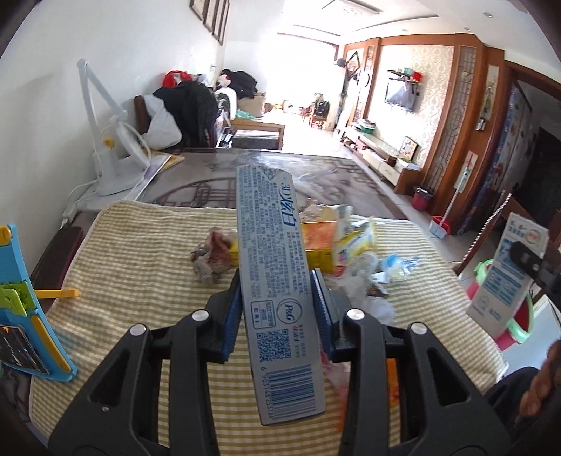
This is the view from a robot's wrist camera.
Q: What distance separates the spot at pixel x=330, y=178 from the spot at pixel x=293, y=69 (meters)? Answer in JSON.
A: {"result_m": 4.76}
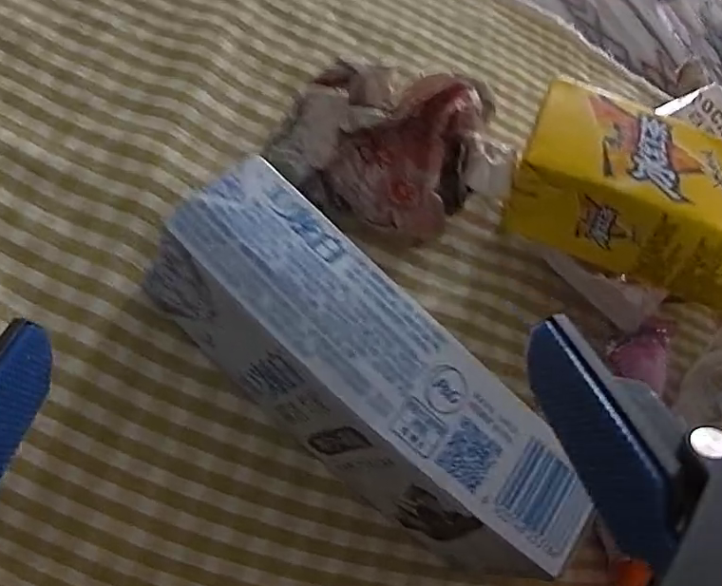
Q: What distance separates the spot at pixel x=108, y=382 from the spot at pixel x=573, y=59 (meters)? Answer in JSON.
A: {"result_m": 0.31}
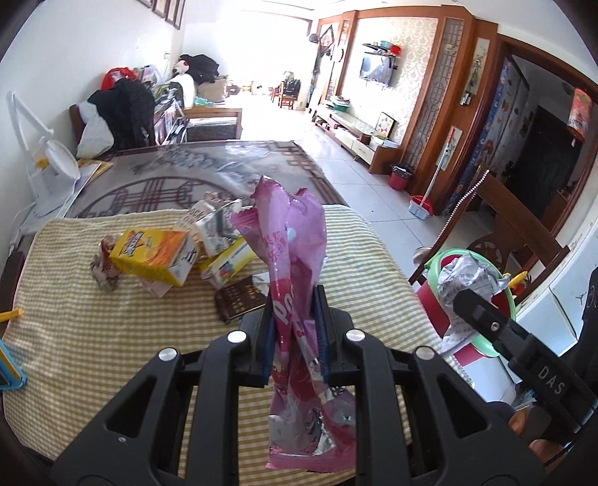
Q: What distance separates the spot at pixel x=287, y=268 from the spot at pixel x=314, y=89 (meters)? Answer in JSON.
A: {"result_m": 5.24}
